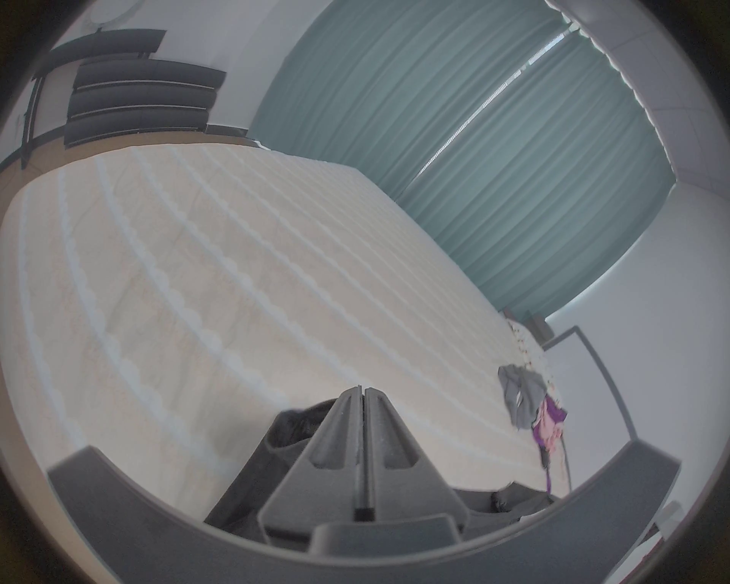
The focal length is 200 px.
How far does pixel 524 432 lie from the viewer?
0.448 meters

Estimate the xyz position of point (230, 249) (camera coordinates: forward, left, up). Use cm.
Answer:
(22.5, 17.5, 5.6)

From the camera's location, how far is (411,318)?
409 millimetres

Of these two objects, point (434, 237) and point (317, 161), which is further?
point (434, 237)

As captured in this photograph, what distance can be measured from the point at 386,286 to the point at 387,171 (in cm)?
128.1

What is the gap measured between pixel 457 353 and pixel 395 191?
131.3 cm

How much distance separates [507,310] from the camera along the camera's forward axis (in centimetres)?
153.4

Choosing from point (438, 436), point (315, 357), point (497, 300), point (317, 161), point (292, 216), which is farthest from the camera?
point (497, 300)

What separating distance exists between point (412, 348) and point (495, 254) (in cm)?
144.0

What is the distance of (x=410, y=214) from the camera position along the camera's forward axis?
56.40 inches

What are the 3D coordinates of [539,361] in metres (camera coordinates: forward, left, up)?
(0.872, -1.021, -0.397)

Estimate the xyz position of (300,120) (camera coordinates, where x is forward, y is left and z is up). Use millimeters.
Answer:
(1291, 539, 1456)

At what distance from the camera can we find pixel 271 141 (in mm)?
1445

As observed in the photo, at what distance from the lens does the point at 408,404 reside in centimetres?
26.1

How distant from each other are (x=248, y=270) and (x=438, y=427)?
1.178 ft

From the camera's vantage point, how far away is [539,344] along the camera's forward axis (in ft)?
4.141

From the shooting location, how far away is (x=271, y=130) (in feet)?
4.566

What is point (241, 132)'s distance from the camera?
54.51 inches

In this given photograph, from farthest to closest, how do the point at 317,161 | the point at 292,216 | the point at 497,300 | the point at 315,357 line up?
the point at 497,300 > the point at 317,161 > the point at 292,216 > the point at 315,357

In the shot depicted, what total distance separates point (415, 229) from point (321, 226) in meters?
0.740

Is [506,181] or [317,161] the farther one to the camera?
[506,181]

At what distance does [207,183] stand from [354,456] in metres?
0.416
